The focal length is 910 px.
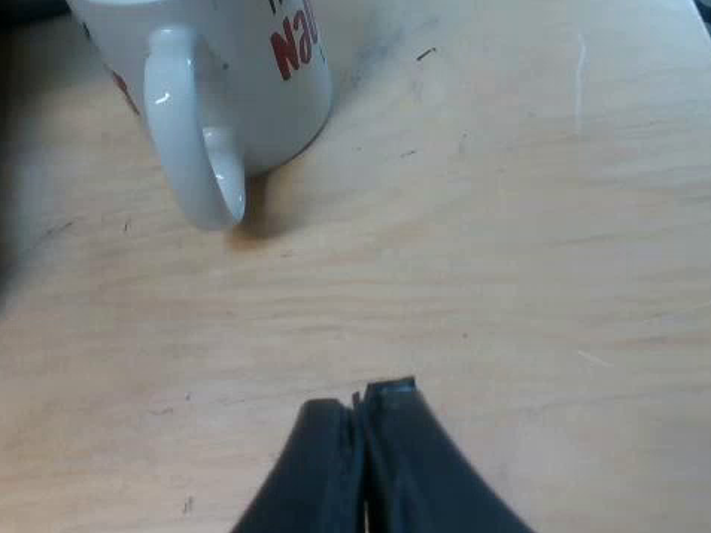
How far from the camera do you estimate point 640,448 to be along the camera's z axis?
26.9 cm

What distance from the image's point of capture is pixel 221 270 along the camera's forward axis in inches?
12.91

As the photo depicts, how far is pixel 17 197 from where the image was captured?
364 millimetres

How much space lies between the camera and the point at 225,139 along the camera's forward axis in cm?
30.6

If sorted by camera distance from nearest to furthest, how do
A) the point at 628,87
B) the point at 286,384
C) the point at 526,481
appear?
the point at 526,481 < the point at 286,384 < the point at 628,87

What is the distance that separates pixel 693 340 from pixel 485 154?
9.9cm

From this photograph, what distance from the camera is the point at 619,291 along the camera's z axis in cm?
29.6

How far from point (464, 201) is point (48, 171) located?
16.9 cm

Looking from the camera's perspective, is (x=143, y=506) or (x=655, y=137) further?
(x=655, y=137)

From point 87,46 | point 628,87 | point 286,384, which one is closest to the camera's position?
point 286,384

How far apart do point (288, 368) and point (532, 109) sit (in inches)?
5.28

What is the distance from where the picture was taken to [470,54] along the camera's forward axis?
1.185 ft

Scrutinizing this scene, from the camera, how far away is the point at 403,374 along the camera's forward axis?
0.294 metres

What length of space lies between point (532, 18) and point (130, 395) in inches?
8.39

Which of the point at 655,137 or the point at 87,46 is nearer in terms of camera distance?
the point at 655,137

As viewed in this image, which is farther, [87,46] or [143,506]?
[87,46]

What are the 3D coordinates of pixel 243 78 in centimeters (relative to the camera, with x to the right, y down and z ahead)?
(-3.7, -6.3, 30.3)

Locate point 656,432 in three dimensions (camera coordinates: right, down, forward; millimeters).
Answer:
(88, 49, 270)

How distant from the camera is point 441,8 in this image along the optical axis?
0.378m

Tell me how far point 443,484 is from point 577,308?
221 mm

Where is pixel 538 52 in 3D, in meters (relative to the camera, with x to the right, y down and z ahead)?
(0.071, -0.083, 0.356)

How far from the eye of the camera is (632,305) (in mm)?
293

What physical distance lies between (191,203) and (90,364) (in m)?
0.073
